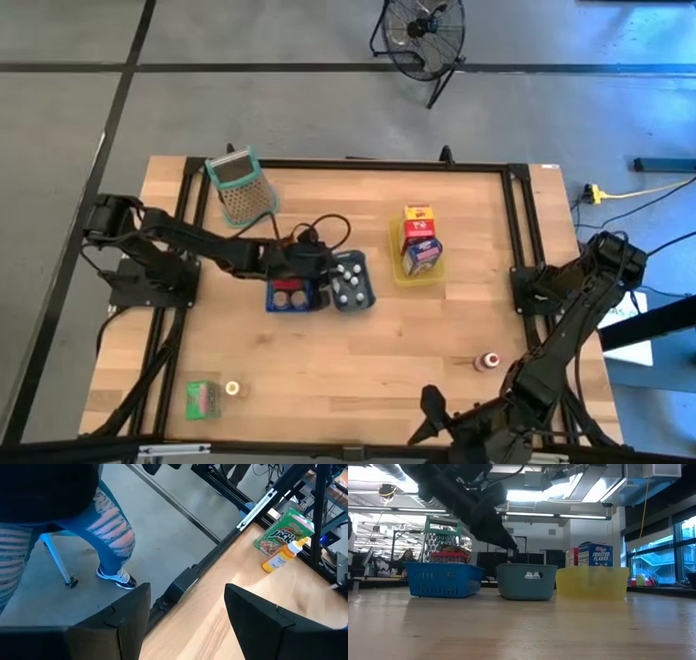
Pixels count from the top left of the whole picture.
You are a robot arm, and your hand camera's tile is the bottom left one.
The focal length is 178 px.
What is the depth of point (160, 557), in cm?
146.0
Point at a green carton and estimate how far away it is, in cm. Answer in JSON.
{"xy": [283, 533], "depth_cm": 44.2}
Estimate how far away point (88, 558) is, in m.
1.241
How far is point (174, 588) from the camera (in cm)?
27.4
